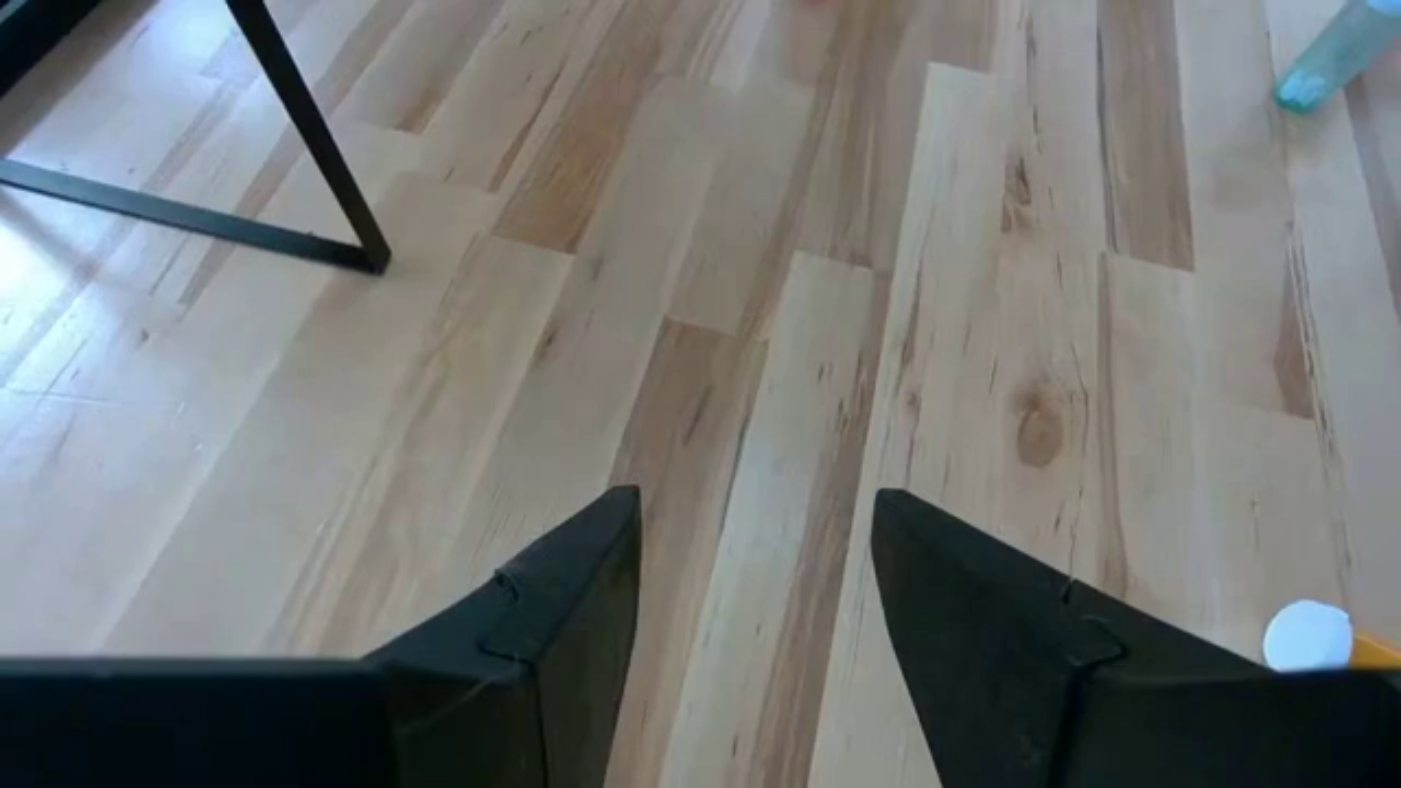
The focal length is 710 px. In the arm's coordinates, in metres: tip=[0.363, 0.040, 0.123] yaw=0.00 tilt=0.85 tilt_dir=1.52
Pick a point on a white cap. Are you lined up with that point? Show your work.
White cap: at (1310, 627)
Going straight down, the gripper lands at: (716, 662)
Gap right in the image ≈ 0.192 m
Gap up in the image ≈ 0.009 m
Image right, in the arm's axes = (cos(yaw), sin(yaw)) = (cos(0.00), sin(0.00)) = (1.000, 0.000)
Image up, in the arm's axes = (-sin(yaw), cos(yaw)) = (0.000, 1.000)
Move = gap right × image right + gap up × image up = 0.192 × (1.000, 0.000) + 0.009 × (0.000, 1.000) = (0.192, 0.009) m
Goal = tip + move = (0.363, 0.040) + (0.192, 0.009) = (0.555, 0.049) m
Length of the move = √(0.192² + 0.009²) = 0.192 m
Lined up (within 0.02 m)? 0.192 ≥ 0.02, so no
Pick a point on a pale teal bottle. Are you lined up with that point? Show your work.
Pale teal bottle: at (1360, 33)
Going straight down, the gripper lands at: (716, 662)
Gap right in the image ≈ 0.301 m
Gap up in the image ≈ 0.271 m
Image right, in the arm's axes = (cos(yaw), sin(yaw)) = (cos(0.00), sin(0.00)) = (1.000, 0.000)
Image up, in the arm's axes = (-sin(yaw), cos(yaw)) = (0.000, 1.000)
Move = gap right × image right + gap up × image up = 0.301 × (1.000, 0.000) + 0.271 × (0.000, 1.000) = (0.301, 0.271) m
Goal = tip + move = (0.363, 0.040) + (0.301, 0.271) = (0.664, 0.311) m
Length of the move = √(0.301² + 0.271²) = 0.405 m
Lined up (within 0.02 m)? 0.405 ≥ 0.02, so no
